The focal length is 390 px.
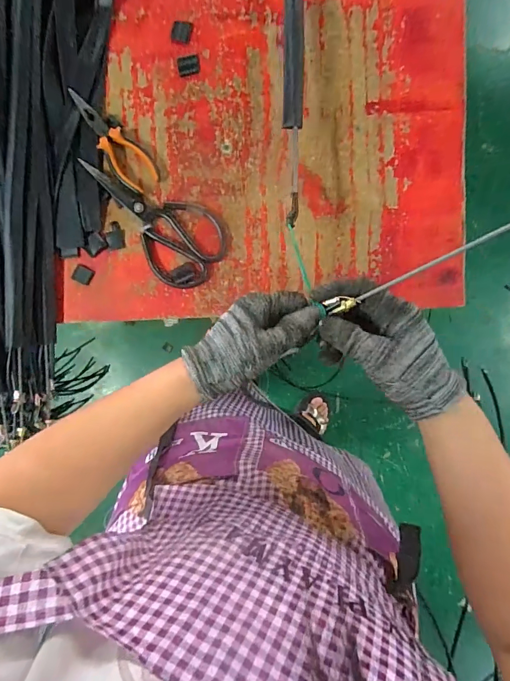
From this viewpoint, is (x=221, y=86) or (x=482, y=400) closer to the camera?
(x=221, y=86)

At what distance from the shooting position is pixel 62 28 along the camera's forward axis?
0.525 meters

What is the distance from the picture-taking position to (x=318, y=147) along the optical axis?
52.8cm

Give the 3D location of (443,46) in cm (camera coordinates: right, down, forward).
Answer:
(24.6, -38.4, 51.2)

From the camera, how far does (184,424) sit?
56.1 centimetres

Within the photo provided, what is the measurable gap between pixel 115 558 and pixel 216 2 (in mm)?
657

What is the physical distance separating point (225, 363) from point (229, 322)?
0.033 meters

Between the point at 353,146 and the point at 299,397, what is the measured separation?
2.853ft

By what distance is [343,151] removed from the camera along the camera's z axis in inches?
20.79

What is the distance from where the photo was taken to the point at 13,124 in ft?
1.712

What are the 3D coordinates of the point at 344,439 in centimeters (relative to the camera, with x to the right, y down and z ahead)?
(29.3, 32.2, 128.5)

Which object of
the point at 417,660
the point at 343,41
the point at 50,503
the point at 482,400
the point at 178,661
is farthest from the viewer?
the point at 482,400

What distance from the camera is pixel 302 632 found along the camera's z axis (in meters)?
0.228

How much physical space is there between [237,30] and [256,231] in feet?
0.878

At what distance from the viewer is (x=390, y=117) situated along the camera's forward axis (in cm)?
52.3

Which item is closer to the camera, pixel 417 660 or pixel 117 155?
pixel 417 660

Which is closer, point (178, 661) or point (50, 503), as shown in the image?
point (178, 661)

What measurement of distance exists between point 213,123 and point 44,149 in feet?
0.758

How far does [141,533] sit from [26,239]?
16.46 inches

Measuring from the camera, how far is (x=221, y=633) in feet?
0.710

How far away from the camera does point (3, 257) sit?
1.722 feet

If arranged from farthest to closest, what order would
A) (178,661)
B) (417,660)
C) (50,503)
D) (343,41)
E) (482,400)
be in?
(482,400) → (343,41) → (50,503) → (417,660) → (178,661)

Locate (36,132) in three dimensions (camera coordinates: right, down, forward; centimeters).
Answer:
(-29.4, -27.9, 52.8)
